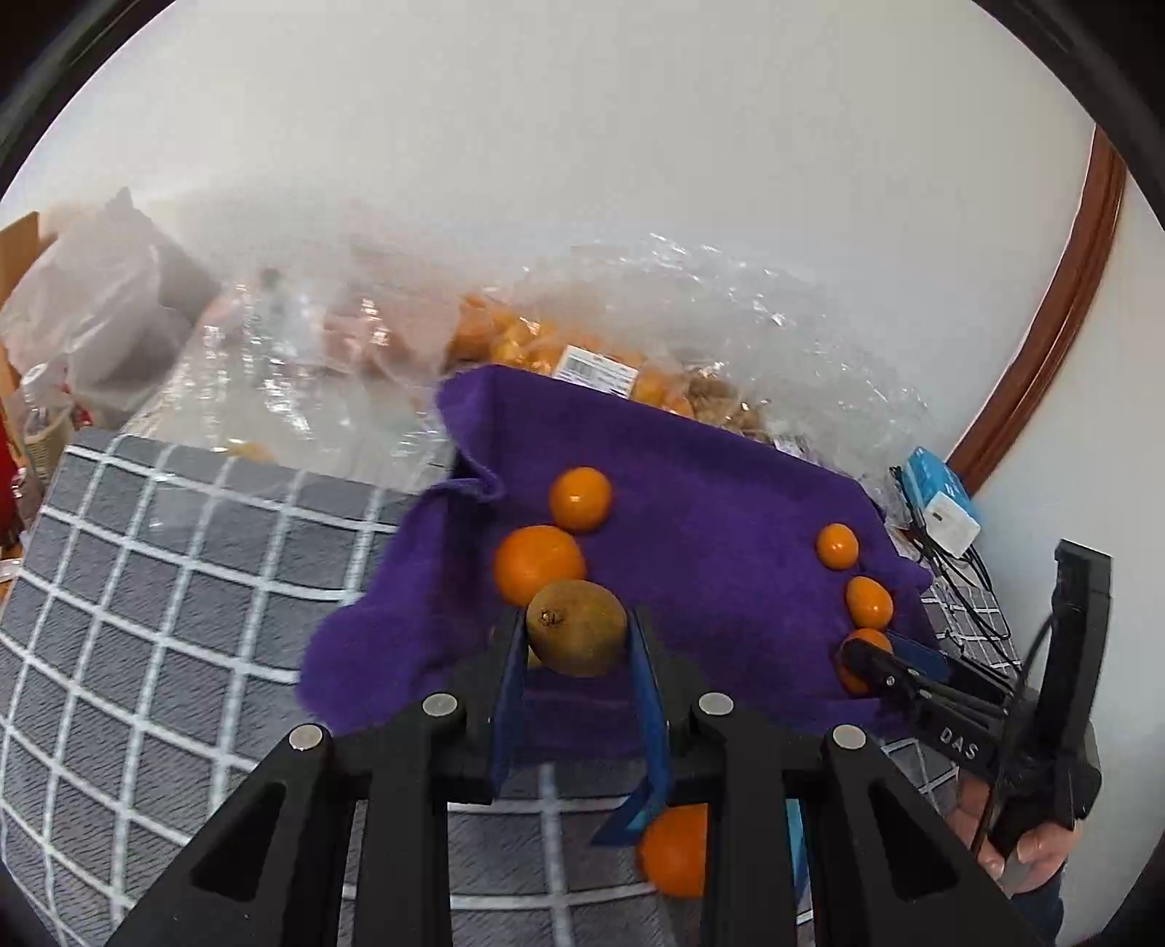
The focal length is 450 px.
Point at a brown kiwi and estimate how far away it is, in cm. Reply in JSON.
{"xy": [576, 623], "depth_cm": 10.9}
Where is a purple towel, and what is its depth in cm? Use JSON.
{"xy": [713, 524], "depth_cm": 28.0}
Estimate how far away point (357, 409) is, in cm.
21.7
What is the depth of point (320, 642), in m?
0.114
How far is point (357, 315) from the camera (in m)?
0.228
